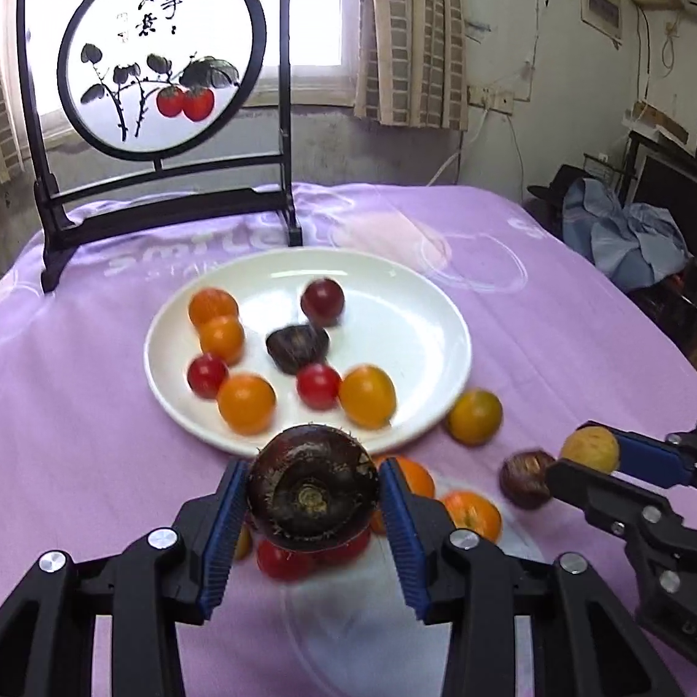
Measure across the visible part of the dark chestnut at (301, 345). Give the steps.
True span ≈ 4.5 cm
Opposite edges: (273, 358), (327, 334)
Apparent span = sqrt((327 - 273)^2 + (358 - 334)^2) = 59 px
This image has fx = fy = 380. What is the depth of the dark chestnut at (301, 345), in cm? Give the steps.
Depth = focal length * true span / apparent span = 380 * 4.5 / 59 = 29.0 cm
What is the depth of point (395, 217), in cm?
50.0
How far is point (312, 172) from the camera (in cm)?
103.4
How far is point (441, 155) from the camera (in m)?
1.021
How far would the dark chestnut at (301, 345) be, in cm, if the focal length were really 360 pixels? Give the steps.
Depth = focal length * true span / apparent span = 360 * 4.5 / 59 = 27.5 cm
